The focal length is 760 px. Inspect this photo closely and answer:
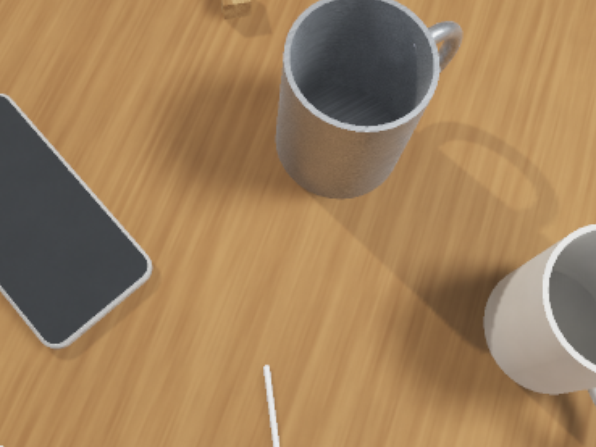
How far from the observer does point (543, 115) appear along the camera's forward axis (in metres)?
0.49

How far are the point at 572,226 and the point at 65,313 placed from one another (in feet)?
1.01

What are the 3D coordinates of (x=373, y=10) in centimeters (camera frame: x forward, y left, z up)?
(39.6, -4.0, 11.4)

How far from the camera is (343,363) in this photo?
0.44 meters

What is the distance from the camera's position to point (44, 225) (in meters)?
0.44

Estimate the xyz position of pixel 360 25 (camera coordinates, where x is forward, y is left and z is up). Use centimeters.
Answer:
(41.2, -3.5, 11.0)

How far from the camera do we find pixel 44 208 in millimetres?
444

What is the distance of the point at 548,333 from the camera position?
0.36 metres

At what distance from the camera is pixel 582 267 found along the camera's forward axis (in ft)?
1.44

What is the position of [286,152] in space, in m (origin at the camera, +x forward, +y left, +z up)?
(0.443, 0.007, 0.042)

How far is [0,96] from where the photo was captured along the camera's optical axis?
462 millimetres

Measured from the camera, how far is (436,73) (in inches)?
14.79

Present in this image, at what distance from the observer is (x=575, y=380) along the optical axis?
37.9 cm
